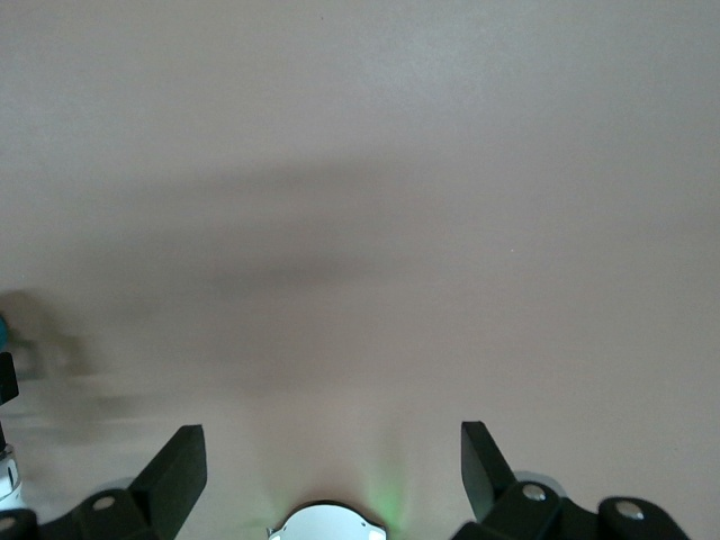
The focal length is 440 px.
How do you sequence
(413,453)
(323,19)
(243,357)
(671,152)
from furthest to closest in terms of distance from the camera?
(413,453), (243,357), (671,152), (323,19)

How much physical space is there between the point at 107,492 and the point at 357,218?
1.397 ft

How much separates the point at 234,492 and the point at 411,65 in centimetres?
64.3

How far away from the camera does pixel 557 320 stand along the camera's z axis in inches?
21.86

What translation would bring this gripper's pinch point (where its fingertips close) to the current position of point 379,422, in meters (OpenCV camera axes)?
(0.035, 0.153, 0.451)

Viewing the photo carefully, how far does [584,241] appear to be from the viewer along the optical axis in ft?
1.700

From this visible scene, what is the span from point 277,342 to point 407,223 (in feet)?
0.758

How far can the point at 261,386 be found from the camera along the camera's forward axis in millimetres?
597

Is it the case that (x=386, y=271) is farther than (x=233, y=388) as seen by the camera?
No

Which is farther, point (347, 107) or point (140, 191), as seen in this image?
point (140, 191)

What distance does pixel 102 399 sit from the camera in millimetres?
610

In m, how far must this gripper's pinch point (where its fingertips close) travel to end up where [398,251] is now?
0.376

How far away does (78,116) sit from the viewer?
477 mm

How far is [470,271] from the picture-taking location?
0.534 metres

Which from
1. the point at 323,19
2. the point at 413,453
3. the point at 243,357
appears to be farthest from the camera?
the point at 413,453

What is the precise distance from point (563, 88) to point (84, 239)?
578mm

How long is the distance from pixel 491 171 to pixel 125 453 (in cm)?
64.8

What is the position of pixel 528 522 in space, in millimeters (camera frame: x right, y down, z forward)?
(36, 55, 94)

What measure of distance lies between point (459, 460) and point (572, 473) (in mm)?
170

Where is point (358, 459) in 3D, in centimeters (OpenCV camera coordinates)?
(-0.7, 27.7, 63.9)

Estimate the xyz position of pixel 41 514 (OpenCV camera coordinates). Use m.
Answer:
(-0.511, 0.386, 0.686)

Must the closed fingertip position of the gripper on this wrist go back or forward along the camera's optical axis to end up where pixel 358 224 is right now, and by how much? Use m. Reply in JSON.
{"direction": "forward", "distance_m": 0.352}

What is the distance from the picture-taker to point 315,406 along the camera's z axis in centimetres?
60.7

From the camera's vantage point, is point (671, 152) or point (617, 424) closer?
point (671, 152)

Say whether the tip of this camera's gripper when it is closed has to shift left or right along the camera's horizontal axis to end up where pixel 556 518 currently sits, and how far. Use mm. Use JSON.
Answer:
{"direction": "right", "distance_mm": 54}

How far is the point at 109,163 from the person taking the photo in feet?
1.624

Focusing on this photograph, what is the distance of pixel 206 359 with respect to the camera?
1.914ft
